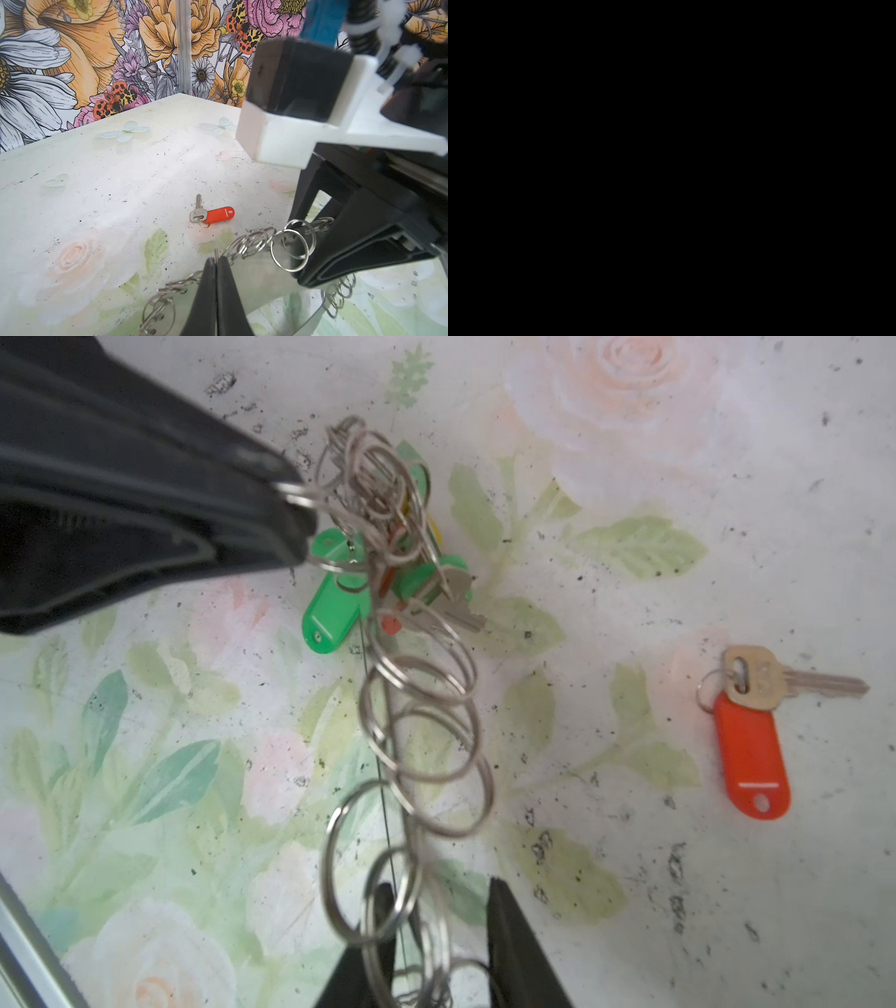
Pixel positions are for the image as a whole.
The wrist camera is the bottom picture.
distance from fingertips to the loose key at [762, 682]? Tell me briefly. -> Close to 15.4 centimetres.
